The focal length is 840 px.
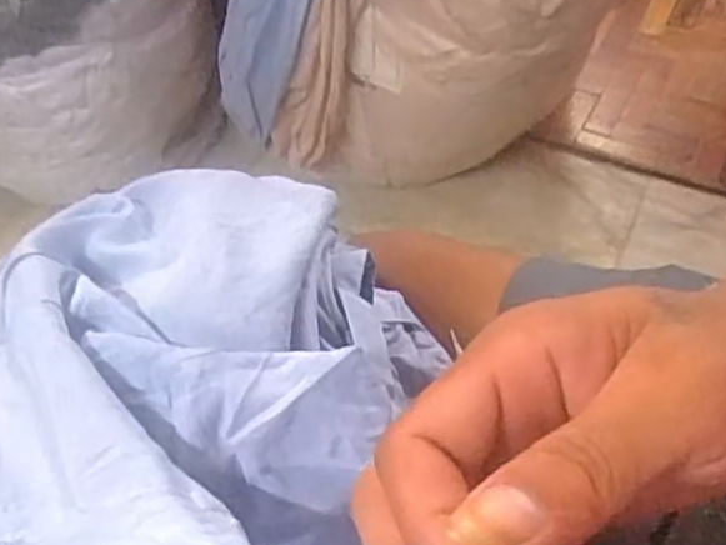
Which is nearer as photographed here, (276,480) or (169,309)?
(276,480)

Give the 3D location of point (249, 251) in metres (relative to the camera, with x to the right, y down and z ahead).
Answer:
(-0.054, -0.010, 0.412)

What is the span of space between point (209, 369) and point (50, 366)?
0.218ft

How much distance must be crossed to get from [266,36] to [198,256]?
2.360 ft

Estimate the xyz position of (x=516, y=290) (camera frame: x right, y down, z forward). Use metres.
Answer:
(0.103, 0.012, 0.549)

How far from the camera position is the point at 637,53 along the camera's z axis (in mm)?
1436

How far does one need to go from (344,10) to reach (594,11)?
1.046 ft

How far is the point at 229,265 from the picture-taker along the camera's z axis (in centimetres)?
40.0

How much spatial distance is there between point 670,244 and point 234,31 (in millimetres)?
682

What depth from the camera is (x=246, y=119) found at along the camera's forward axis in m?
1.169

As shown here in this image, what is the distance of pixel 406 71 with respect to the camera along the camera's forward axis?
1097 mm

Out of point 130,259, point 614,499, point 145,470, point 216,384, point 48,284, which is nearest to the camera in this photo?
point 614,499

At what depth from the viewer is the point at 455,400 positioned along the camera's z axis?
0.664 ft

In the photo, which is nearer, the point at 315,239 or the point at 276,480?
the point at 276,480

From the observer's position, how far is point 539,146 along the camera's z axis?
4.330ft

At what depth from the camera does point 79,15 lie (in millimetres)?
1068

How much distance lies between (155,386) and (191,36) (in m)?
1.000

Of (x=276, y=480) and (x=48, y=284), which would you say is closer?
(x=276, y=480)

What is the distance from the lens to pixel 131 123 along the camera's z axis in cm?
121.2

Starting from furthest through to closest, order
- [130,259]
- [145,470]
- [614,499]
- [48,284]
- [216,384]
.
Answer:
[130,259], [48,284], [216,384], [145,470], [614,499]

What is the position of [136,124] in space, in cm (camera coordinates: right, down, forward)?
(-32.1, -21.3, 121.8)

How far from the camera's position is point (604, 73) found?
1.409 metres

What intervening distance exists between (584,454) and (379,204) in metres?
1.114
